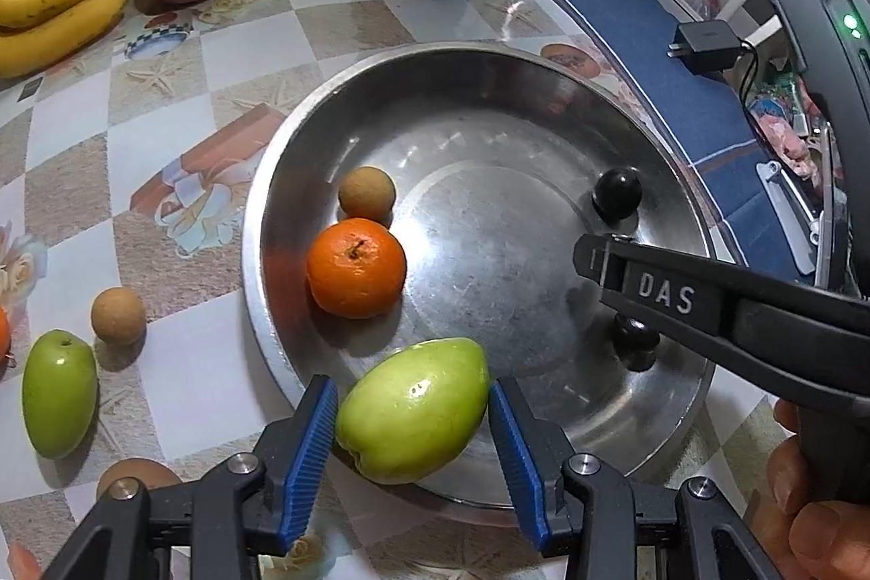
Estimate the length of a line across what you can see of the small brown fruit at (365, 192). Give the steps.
True span ≈ 2.5 cm
Opposite edges: (339, 188), (395, 197)
Span in the image = √((395 − 339)² + (197 − 188)²) = 57 px
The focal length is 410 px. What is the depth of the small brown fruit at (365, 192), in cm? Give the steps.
Distance = focal length × true span / span in the image = 410 × 2.5 / 57 = 18.0 cm
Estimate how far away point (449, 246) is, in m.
0.194
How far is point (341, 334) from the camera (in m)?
0.169
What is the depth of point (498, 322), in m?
0.186
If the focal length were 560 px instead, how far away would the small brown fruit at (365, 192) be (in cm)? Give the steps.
Distance = focal length × true span / span in the image = 560 × 2.5 / 57 = 24.6 cm
